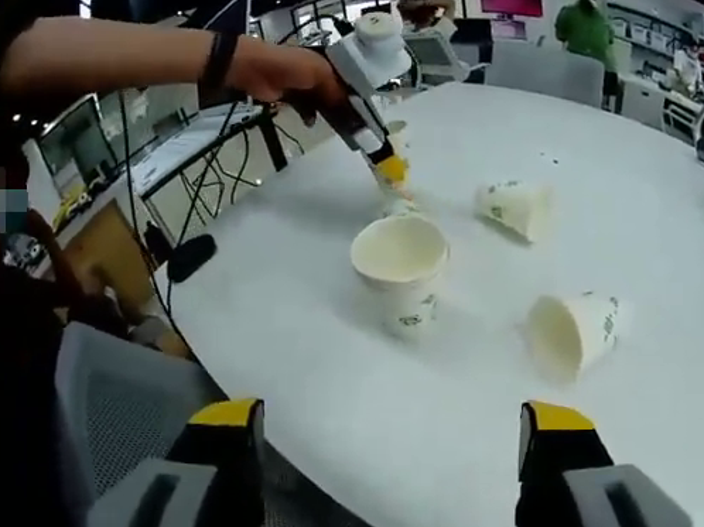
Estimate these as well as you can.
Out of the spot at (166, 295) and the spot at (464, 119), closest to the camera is the spot at (166, 295).
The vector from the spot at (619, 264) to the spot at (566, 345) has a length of 18.9 cm.
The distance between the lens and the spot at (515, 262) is 29.9 cm.
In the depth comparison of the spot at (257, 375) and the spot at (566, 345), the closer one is the spot at (566, 345).
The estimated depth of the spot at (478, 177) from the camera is 43.7 cm.
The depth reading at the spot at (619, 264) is 25.0 cm.
